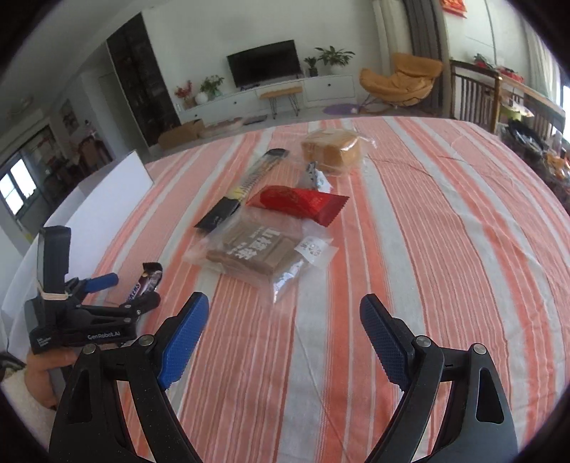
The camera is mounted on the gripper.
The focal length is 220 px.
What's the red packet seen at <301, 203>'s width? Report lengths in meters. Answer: 0.030 meters
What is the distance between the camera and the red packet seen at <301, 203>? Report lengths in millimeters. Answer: 217 millimeters
